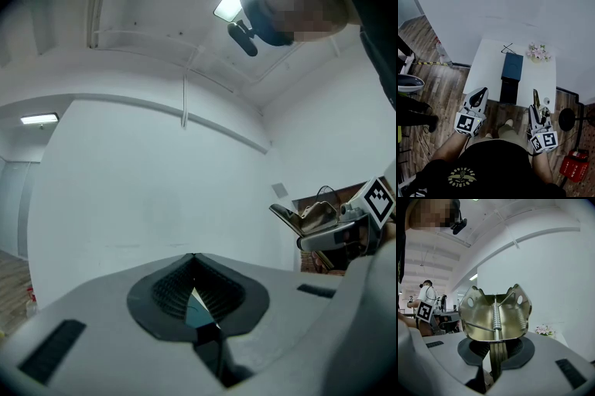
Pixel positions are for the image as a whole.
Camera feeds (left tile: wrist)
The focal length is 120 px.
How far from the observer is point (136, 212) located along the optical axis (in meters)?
0.645

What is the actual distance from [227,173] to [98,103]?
4.243 ft

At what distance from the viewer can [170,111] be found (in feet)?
2.926

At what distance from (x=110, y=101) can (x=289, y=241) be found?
2.399 m

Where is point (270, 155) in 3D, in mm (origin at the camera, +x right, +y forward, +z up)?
(1067, 1502, 608)

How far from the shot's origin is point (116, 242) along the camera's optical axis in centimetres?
55.8

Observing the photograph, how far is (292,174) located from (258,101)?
1438 mm

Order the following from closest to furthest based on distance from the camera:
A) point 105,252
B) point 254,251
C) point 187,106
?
point 105,252 → point 187,106 → point 254,251

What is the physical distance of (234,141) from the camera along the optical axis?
1232 mm

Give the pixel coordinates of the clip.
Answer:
(306,217)

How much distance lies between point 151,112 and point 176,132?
11.50 inches

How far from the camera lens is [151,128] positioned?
2.594ft

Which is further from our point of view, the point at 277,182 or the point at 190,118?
the point at 277,182

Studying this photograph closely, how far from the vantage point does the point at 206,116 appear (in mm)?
1024

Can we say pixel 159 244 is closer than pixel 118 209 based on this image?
No

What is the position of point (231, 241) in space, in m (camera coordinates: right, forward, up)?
(0.283, 0.931, -0.359)

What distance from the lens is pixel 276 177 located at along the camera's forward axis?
4.632 ft

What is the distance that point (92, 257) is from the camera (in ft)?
1.540
